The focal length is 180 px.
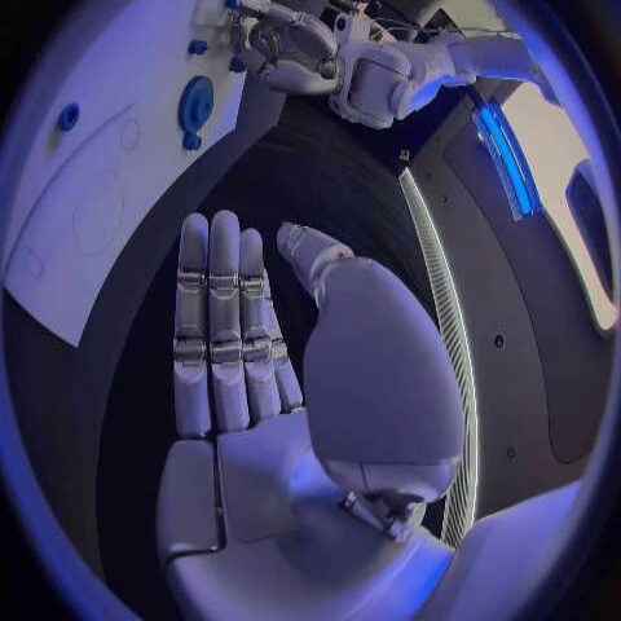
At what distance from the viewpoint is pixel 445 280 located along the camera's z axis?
1.310 meters

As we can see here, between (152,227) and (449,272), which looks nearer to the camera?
(152,227)

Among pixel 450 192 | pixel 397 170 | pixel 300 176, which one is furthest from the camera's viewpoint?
pixel 397 170

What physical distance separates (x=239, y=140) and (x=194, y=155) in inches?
8.31

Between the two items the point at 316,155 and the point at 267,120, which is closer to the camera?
the point at 267,120

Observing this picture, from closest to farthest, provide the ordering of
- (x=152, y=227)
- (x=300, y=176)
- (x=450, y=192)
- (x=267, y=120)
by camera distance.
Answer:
(x=152, y=227) < (x=267, y=120) < (x=300, y=176) < (x=450, y=192)

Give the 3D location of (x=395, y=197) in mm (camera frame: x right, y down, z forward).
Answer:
(1094, -1099, 1799)

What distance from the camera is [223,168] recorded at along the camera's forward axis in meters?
0.331

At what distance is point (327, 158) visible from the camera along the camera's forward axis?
1.342m

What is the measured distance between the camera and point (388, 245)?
128.7 centimetres

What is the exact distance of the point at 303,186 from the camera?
103.3 centimetres

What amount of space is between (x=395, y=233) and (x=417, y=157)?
177.0cm

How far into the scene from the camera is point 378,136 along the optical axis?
81.08 inches

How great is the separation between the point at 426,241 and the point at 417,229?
227mm

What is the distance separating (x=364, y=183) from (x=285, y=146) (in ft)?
2.697

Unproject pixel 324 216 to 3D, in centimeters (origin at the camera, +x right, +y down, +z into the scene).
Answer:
(11.8, -46.3, 102.3)

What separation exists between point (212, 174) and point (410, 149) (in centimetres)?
314.9

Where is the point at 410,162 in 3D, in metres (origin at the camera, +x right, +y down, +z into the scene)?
(1.723, -1.933, 2.166)

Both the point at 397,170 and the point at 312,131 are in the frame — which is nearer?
the point at 312,131

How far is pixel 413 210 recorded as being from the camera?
1884 millimetres

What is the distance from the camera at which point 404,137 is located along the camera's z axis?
6.421 feet

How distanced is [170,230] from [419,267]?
183.4 cm

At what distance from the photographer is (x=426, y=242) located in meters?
1.606
